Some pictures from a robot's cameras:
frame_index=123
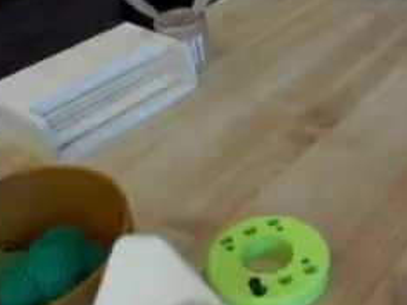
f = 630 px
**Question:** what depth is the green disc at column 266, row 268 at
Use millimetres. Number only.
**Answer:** 456

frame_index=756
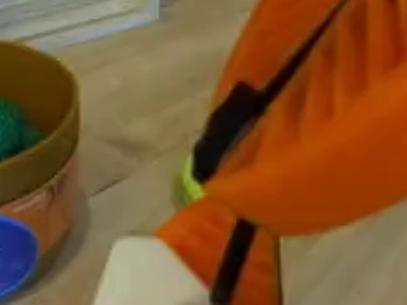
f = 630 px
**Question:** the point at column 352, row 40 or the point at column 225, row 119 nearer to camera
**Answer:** point at column 352, row 40

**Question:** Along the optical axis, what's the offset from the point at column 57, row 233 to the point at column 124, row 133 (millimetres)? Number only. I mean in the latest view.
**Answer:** 141

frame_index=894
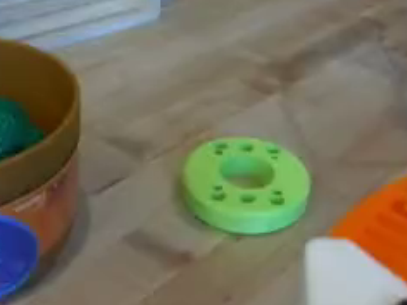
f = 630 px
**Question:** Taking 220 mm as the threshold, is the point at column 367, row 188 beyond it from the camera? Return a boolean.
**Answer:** True

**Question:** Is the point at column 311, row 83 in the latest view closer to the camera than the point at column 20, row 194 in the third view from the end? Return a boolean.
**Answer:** False

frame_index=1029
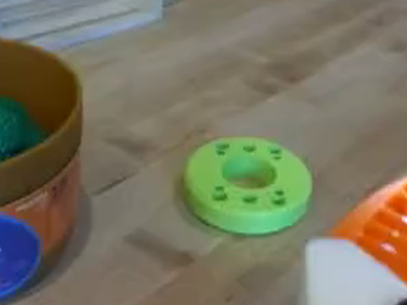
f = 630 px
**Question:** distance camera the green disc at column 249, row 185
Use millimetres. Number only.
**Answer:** 442

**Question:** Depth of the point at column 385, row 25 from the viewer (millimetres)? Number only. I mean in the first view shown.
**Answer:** 768

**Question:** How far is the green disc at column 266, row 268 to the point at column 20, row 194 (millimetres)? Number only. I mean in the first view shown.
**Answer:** 180

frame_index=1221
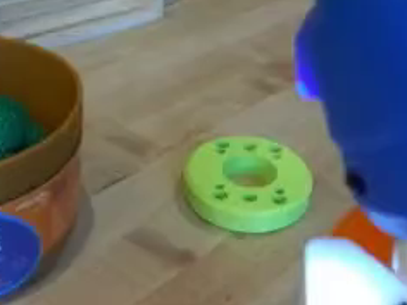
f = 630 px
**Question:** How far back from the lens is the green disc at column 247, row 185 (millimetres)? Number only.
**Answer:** 443

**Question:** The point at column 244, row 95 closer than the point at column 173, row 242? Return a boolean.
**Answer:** False

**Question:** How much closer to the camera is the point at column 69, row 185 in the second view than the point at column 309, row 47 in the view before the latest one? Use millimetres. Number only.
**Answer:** 294

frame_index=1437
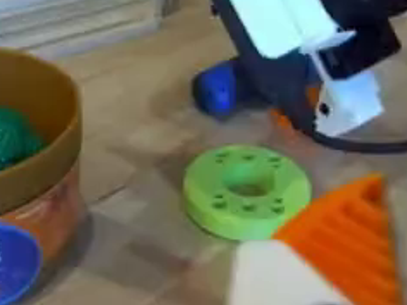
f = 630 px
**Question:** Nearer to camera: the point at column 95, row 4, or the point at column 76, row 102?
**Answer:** point at column 76, row 102

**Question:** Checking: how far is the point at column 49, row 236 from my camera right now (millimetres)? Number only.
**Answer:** 346

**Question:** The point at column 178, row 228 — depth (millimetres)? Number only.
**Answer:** 422

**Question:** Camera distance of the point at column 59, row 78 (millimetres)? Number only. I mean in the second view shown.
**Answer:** 376

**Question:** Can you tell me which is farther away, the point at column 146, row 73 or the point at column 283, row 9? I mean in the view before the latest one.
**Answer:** point at column 283, row 9

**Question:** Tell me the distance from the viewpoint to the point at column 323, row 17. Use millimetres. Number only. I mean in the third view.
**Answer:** 712

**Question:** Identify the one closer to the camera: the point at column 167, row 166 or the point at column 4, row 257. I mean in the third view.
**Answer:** point at column 4, row 257

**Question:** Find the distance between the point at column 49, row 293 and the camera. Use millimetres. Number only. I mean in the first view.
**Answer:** 346

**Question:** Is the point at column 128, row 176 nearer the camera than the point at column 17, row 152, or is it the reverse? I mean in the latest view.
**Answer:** point at column 17, row 152

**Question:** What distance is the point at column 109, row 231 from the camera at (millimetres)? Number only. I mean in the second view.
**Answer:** 409

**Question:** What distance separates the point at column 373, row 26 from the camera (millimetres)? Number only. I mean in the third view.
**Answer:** 705

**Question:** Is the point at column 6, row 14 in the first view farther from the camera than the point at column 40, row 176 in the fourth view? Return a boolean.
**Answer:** True

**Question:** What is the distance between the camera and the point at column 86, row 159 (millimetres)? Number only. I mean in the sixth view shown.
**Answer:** 481

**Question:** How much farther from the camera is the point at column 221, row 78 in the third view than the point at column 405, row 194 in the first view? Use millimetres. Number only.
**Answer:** 78

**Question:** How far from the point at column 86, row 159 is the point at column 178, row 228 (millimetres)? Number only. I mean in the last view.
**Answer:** 102

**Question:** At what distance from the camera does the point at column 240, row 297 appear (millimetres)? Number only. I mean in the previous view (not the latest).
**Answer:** 369

